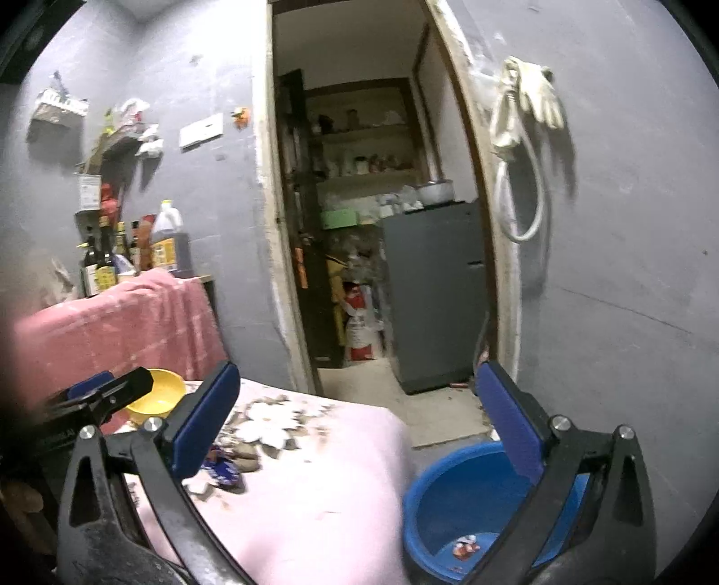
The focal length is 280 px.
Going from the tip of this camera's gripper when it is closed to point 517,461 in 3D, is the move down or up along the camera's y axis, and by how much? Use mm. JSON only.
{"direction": "down", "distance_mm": 21}

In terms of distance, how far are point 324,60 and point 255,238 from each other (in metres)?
1.603

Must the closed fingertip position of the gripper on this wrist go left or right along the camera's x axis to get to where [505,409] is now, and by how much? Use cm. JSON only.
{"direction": "right", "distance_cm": 5.2}

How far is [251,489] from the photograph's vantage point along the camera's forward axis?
25.9cm

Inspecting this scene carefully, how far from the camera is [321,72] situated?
1.610 m

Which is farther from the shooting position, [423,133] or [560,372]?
[423,133]

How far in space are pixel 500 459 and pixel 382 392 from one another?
1031 mm

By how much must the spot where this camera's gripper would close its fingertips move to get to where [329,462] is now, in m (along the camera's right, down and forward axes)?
(-0.034, 0.194, 0.178)

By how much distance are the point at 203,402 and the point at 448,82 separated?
166.4cm

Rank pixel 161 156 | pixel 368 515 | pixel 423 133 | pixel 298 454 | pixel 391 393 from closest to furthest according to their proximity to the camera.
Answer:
pixel 368 515, pixel 298 454, pixel 161 156, pixel 391 393, pixel 423 133

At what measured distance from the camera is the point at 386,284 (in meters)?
1.260

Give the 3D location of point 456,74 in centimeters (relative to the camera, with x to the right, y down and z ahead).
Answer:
(36.7, -75.7, 72.3)

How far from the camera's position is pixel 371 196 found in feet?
6.702

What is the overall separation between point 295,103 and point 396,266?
4.192ft

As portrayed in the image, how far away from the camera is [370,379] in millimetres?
1488

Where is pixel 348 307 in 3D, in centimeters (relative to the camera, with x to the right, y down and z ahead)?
(-3.4, 13.1, 171.6)

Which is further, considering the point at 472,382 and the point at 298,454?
the point at 472,382

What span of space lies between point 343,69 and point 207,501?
235.2 cm

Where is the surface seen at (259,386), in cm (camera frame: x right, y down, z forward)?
(-18.7, 19.7, 49.7)

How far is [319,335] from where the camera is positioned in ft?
5.465

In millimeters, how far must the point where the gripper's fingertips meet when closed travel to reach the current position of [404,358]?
1145

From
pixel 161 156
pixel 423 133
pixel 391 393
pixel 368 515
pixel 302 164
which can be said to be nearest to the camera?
pixel 368 515

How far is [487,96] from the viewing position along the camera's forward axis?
0.604 metres

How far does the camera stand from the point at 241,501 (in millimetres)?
237

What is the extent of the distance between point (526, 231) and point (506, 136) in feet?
0.992

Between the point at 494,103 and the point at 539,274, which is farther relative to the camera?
the point at 539,274

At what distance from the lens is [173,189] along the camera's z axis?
761mm
